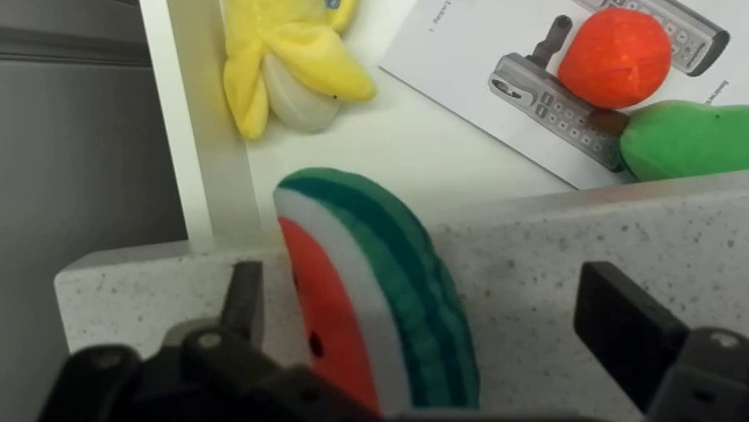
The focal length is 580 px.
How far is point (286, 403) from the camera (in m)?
0.09
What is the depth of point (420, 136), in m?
0.35
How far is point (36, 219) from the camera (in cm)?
33.0
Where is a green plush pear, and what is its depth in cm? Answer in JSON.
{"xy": [688, 138], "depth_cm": 28.4}
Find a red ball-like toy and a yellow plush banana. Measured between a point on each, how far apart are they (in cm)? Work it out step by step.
Red ball-like toy: pixel (617, 60), depth ≈ 28.0 cm
Yellow plush banana: pixel (285, 21), depth ≈ 29.6 cm
Offset in the image plane ≈ 16.1 cm
Depth offset = 29.6 - 28.0 = 1.6 cm
Total distance = √(offset in the image plane² + depth offset²) = √(16.1² + 1.6²) = 16.2 cm
